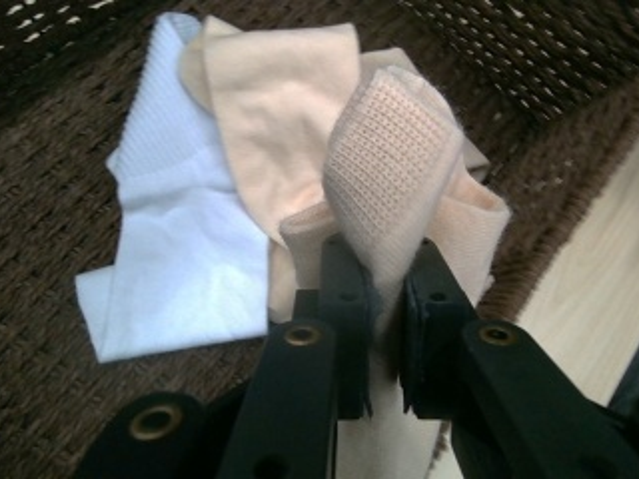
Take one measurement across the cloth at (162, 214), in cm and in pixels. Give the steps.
Physical size: about 14.0 cm
Edges: (141, 83), (185, 347)
Apparent size = sqrt((185 - 141)^2 + (347 - 83)^2) = 268 px
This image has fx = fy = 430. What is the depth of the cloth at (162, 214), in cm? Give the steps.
Depth = focal length * physical size / apparent size = 430 * 14.0 / 268 = 22.5 cm
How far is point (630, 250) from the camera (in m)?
0.325
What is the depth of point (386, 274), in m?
0.091
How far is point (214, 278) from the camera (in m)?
0.232
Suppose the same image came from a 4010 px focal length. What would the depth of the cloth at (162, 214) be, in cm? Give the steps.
Depth = focal length * physical size / apparent size = 4010 * 14.0 / 268 = 209.5 cm
